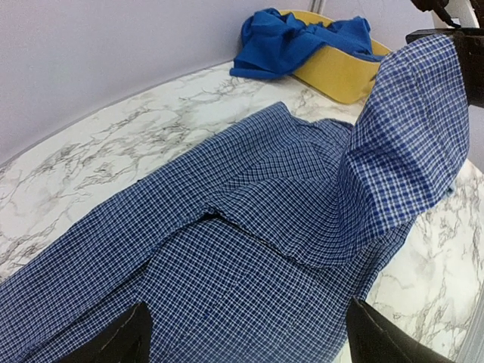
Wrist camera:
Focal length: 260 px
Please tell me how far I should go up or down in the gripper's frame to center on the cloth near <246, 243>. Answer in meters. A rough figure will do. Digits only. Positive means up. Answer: -0.08
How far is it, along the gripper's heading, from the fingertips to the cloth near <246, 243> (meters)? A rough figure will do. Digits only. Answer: 0.16
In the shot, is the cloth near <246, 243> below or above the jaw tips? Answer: above
